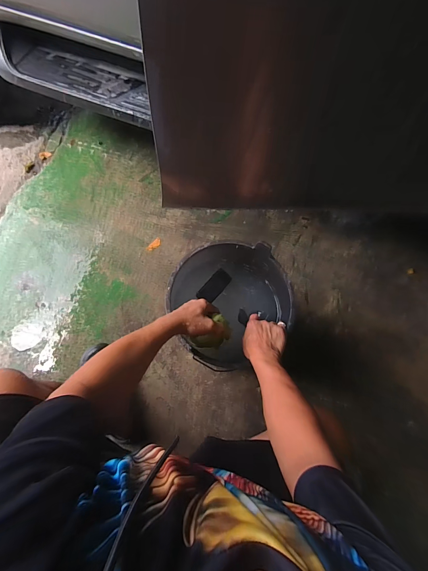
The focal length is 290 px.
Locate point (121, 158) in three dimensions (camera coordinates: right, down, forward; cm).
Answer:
(-36.4, -49.8, 112.3)

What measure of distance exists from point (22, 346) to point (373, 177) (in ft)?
4.25

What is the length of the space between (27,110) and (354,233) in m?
1.42

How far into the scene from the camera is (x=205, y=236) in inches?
40.87

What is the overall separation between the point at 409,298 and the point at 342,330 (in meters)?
0.30

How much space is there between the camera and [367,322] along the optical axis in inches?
39.12

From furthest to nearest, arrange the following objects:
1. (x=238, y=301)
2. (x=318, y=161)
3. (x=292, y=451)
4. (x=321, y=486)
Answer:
(x=318, y=161) → (x=238, y=301) → (x=292, y=451) → (x=321, y=486)

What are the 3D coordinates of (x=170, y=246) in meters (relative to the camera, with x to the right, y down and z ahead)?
(-0.154, -0.138, 1.021)

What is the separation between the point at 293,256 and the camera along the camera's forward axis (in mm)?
1037

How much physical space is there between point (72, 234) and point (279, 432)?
3.042ft

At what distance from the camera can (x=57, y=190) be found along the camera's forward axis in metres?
1.08

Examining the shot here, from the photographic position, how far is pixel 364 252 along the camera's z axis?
1043 millimetres

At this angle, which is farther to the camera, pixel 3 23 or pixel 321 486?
pixel 3 23

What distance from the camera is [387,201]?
3.308 feet

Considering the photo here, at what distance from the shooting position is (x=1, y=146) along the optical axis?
1.16 m

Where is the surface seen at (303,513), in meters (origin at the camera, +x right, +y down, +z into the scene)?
(0.101, 0.257, 0.324)

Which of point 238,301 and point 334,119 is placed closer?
point 238,301

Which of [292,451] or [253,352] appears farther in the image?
[253,352]

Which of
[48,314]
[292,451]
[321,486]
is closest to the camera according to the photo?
[321,486]

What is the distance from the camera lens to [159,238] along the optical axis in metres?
1.03

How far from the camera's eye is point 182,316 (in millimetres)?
558

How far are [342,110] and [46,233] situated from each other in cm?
110.3

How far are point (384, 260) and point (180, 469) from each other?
102.2cm
